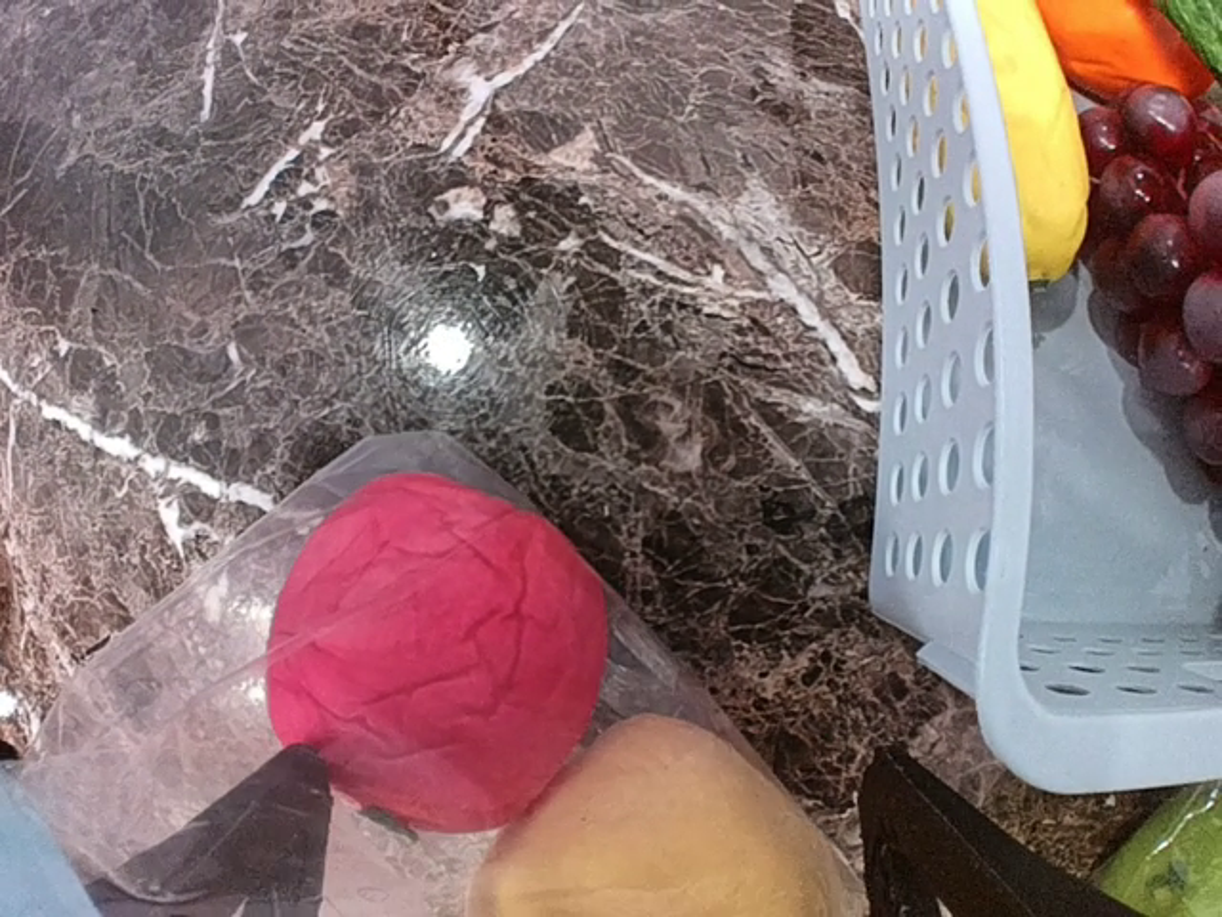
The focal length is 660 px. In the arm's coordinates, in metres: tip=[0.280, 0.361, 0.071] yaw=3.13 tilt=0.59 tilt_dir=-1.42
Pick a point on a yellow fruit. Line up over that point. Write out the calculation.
Yellow fruit: at (659, 826)
Spot straight below the gripper: (602, 771)
Gap right in the picture ≈ 0.010 m
Gap up in the picture ≈ -0.008 m
Picture right, in the arm's axes = (cos(yaw), sin(yaw)) = (cos(3.13), sin(3.13)) = (-1.000, 0.012)
Picture up, in the arm's axes = (-sin(yaw), cos(yaw)) = (-0.012, -1.000)
Move = gap right × picture right + gap up × picture up = 0.010 × (-1.000, 0.012) + (-0.008) × (-0.012, -1.000) = (-0.010, 0.008) m
Target = tip + move = (0.280, 0.361) + (-0.010, 0.008) = (0.270, 0.369) m
Length of the move = √((-0.010)² + 0.008²) = 0.013 m
Lined up to begin with (within 0.02 m)? 0.013 < 0.02, so yes
